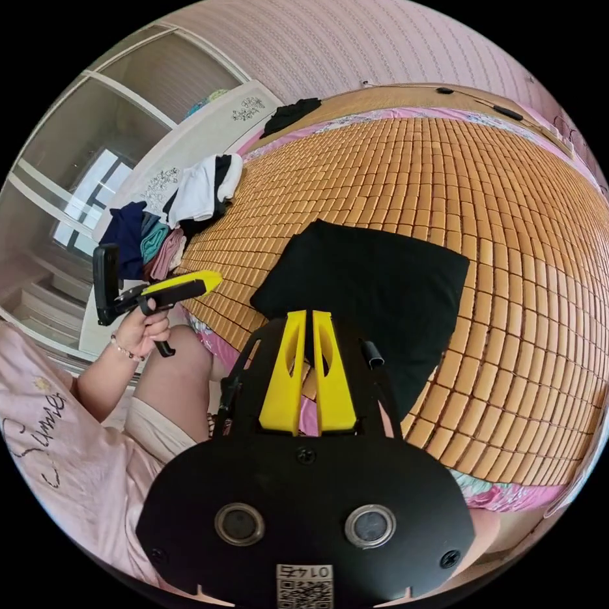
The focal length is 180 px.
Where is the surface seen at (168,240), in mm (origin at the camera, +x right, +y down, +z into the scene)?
(-577, -275, 624)

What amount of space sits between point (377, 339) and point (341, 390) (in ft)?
0.462

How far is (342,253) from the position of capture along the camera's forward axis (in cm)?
25.7

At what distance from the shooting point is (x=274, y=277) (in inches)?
11.76

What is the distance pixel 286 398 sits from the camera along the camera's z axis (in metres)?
0.064

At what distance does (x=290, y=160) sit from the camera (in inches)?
20.33

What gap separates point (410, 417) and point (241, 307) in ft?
1.038

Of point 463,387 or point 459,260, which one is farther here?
point 459,260

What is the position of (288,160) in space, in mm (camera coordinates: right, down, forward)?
(-59, -505, 527)

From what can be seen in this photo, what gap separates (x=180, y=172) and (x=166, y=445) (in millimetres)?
1361

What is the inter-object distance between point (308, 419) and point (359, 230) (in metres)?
0.278

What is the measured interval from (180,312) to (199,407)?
317 mm

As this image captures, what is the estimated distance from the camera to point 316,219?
0.316 meters

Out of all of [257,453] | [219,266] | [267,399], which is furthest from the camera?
[219,266]

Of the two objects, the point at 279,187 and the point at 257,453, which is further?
the point at 279,187

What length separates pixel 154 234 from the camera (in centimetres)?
55.7

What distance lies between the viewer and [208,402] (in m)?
0.370

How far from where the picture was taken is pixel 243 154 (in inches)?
38.04

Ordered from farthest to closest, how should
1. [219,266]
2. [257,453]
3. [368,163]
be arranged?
[219,266] > [368,163] > [257,453]

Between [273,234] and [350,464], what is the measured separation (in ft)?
1.298

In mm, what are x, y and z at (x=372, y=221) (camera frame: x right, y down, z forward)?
(106, -131, 260)

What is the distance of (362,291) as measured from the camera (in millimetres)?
221
